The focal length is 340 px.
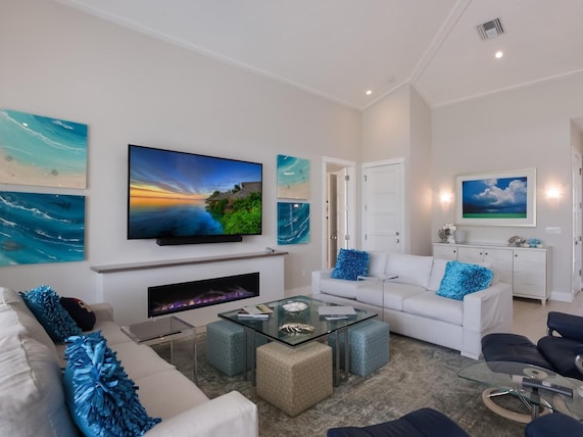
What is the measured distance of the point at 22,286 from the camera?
3.18m

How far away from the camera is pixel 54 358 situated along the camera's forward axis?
1331 mm

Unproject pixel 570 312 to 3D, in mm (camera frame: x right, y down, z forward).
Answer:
(3821, 1294, 4488)

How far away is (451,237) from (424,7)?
3.85 m

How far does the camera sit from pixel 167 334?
8.75 ft

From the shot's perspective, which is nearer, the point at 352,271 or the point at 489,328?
the point at 489,328

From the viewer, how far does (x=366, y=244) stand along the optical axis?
6.52 m

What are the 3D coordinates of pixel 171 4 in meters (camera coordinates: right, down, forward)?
(-1.23, -2.20, 3.53)

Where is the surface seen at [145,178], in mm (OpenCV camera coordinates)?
(-1613, -447, 3816)

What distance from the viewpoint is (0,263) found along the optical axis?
307 cm

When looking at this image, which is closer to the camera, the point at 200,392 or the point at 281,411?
the point at 200,392

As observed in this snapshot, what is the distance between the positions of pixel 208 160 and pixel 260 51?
5.32 ft

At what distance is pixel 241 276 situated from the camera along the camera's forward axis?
14.9 feet

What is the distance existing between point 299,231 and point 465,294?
2.77 m

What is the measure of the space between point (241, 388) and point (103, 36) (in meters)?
3.71

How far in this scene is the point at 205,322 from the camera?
13.8 feet

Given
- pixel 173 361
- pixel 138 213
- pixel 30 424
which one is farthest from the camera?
pixel 138 213

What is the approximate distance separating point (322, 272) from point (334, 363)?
1.71m

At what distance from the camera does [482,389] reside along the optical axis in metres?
2.52

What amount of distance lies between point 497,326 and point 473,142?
3.98 meters

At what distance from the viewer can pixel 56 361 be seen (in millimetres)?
1322

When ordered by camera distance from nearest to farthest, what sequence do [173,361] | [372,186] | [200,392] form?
[200,392]
[173,361]
[372,186]

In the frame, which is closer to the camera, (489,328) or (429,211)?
(489,328)
